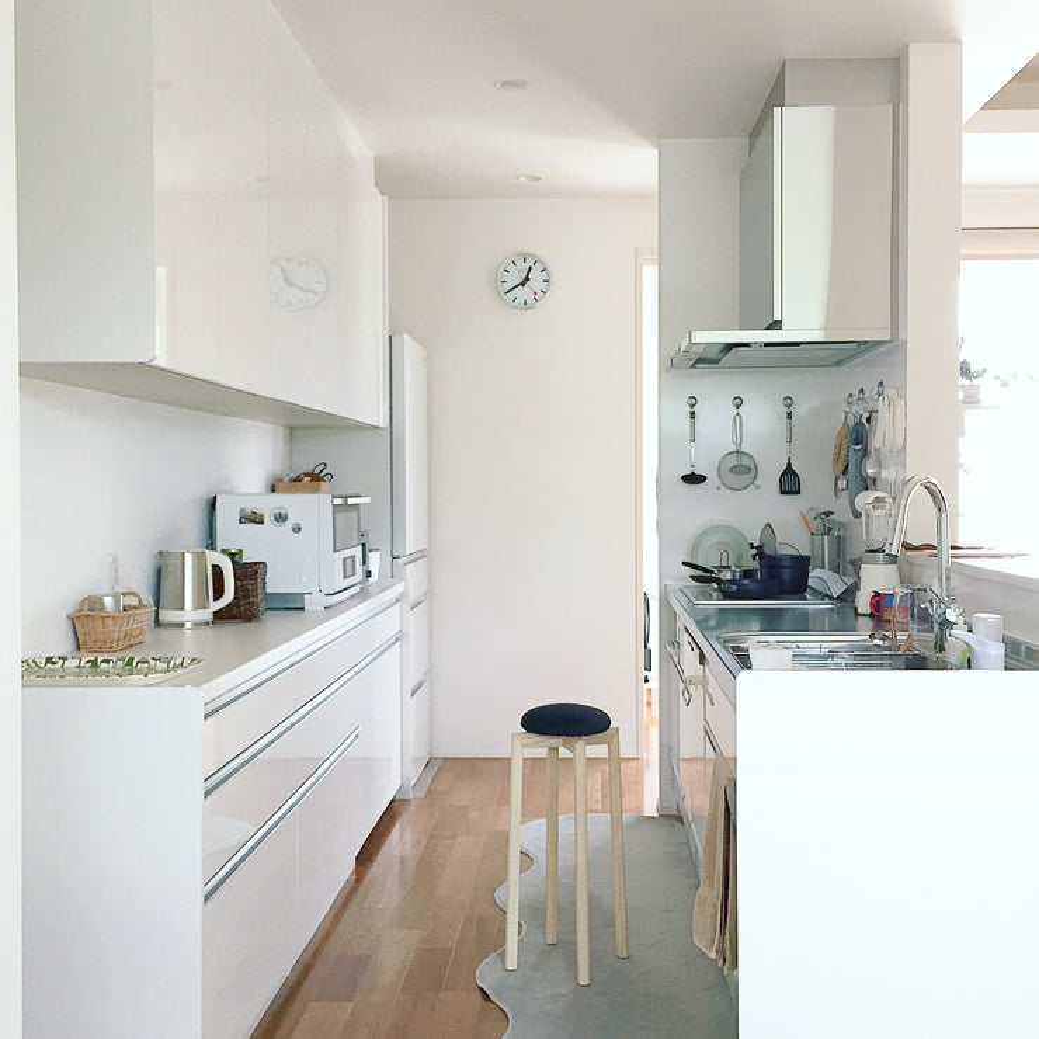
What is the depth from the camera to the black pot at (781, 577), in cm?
381.2
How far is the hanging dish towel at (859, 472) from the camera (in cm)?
400.0
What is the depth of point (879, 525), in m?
3.443
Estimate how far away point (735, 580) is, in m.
3.838
